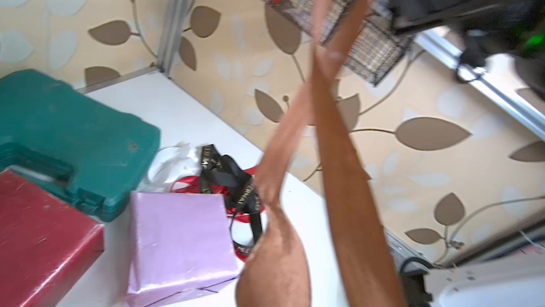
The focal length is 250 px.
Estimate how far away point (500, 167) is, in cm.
58.1
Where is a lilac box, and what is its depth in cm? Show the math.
Pixel: (184, 266)
Edges: (132, 251), (234, 254)
Size in the image = √((234 - 132)² + (254 - 251)²) = 102 px
Actual size ≈ 13.5 cm
Depth = focal length · actual size / size in the image = 250 · 13.5 / 102 = 33.1 cm
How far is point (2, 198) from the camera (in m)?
0.278
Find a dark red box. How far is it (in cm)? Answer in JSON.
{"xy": [2, 248], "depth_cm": 25.3}
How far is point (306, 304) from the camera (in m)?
0.081
